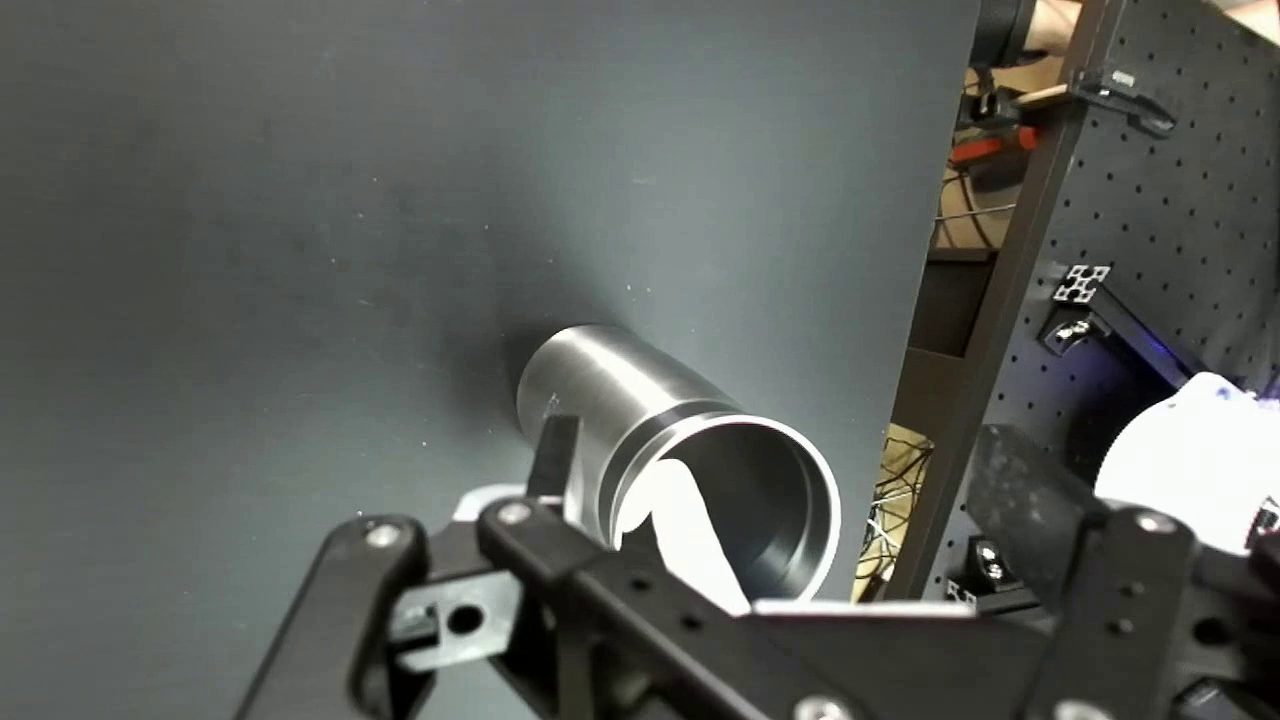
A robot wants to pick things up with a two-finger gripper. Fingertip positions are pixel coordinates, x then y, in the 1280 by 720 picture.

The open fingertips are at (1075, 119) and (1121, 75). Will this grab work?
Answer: Yes

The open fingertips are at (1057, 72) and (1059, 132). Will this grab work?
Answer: No

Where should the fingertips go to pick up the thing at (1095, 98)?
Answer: [[1138, 158], [1163, 73]]

